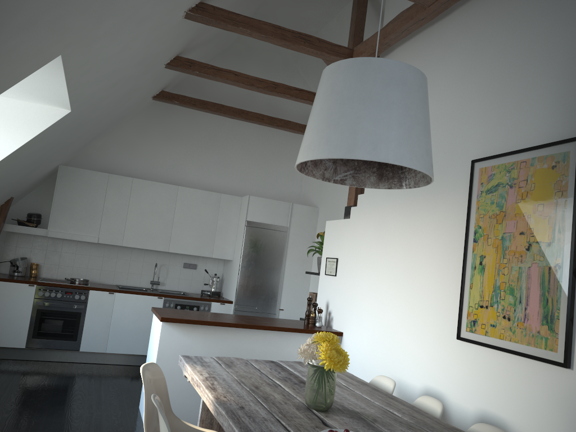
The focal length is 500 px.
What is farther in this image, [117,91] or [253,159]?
[253,159]

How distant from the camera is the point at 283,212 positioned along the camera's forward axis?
700 centimetres

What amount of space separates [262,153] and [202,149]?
37.3 inches

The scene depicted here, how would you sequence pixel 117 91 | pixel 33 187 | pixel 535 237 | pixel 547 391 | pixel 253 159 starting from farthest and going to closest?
pixel 253 159 > pixel 33 187 > pixel 117 91 > pixel 535 237 > pixel 547 391

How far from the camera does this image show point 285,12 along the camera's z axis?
6559 mm

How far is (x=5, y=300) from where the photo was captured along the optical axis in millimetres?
5719

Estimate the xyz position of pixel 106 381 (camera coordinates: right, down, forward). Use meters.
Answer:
(-1.95, 1.78, 5.36)

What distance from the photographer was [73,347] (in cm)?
595

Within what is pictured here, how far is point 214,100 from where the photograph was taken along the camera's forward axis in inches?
295

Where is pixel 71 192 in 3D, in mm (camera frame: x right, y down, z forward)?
(-2728, -294, 6291)

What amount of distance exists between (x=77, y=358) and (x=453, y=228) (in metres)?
4.76

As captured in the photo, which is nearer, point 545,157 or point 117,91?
point 545,157

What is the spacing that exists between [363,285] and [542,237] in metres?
1.95

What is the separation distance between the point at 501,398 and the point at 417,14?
2.79m

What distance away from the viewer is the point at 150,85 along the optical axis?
5977 millimetres

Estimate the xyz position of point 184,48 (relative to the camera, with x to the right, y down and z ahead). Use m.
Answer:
(-1.15, -1.85, 5.51)

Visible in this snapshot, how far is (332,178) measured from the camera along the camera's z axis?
9.33ft

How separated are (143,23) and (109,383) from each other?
12.0 feet

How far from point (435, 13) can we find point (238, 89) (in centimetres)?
430

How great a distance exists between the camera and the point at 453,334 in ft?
10.8

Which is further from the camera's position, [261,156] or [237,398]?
[261,156]

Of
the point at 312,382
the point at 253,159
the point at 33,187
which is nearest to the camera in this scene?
the point at 312,382

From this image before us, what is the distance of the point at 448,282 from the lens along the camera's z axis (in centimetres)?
341
